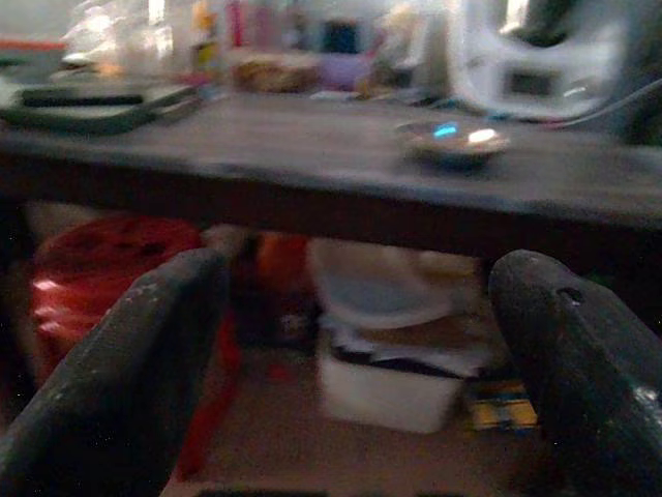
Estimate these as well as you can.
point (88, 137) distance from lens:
46.3 centimeters
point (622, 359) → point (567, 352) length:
1.0 centimeters
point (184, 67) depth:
71.6 centimeters
